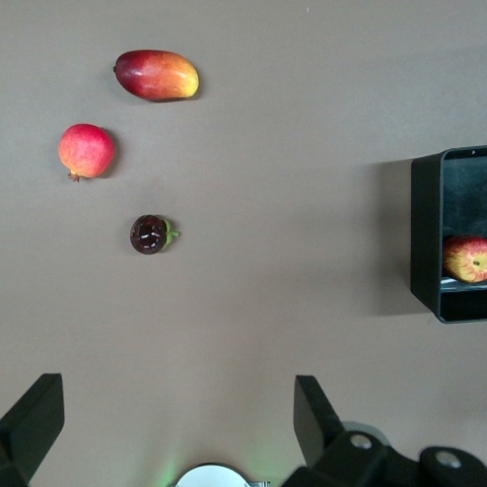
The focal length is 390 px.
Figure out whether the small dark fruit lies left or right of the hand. left
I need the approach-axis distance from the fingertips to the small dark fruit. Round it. ~0.44 metres
